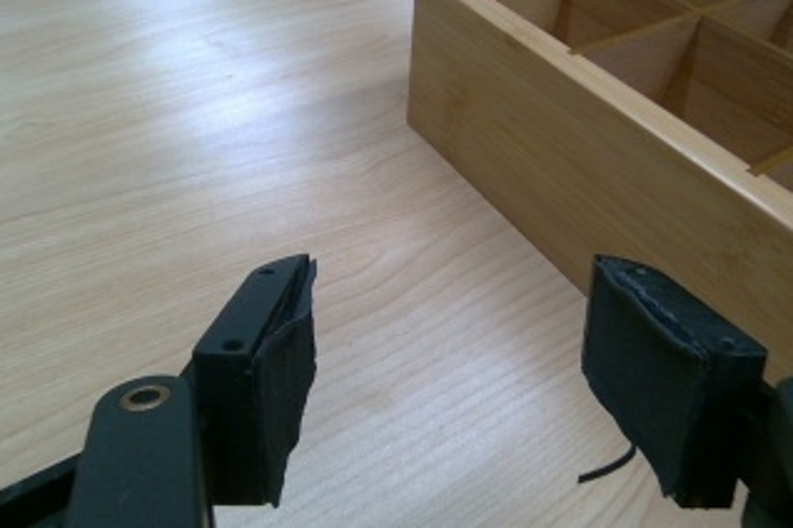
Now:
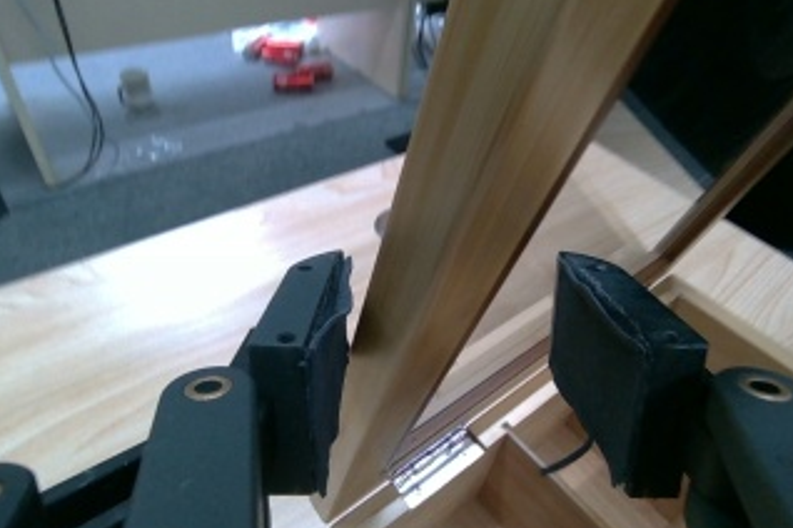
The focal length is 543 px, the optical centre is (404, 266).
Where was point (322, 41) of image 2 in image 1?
out of view
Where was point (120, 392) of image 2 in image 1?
[225, 15]
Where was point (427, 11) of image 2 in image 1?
out of view
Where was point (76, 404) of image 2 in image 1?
[188, 19]
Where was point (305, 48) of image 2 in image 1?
out of view
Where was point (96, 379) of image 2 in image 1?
[204, 7]
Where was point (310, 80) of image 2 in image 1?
out of view
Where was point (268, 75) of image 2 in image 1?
out of view
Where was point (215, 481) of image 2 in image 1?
on the gripper
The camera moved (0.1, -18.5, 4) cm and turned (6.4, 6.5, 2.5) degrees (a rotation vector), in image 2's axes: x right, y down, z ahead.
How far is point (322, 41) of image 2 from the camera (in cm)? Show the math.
Same point in image 1: out of view, so can't triangulate
Estimated depth: about 227.8 cm
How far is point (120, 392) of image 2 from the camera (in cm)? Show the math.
Same point in image 1: (225, 15)
Lens distortion: small
Without the rotation = (225, 15) rotated by (-6.4, -6.5, -2.5) degrees = (154, 85)
Shift in y = 85 - 392 = -307 px
Pixels from centre = 85 - 266 = -181 px
Depth = (focal length * move down - pixels from centre * move ahead) / shift = (543 * (-18.5) - (-181) * 4) / (-307) = (-10045.5 - (-724)) / (-307) = -9321.5 / (-307) = 30.4 cm
